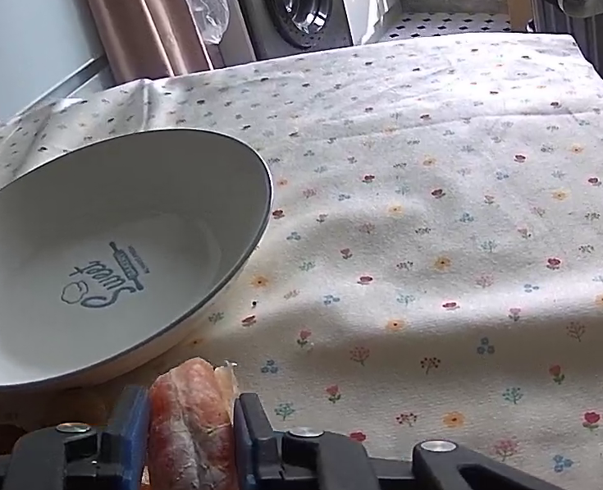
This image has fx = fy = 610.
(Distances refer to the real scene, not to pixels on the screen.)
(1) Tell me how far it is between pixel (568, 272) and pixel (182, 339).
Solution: Around 18 centimetres.
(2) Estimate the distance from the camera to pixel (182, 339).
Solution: Around 27 centimetres.
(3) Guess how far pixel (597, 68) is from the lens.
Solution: Around 109 centimetres.
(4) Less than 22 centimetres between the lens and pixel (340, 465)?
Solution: Yes.
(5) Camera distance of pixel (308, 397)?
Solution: Around 23 centimetres.
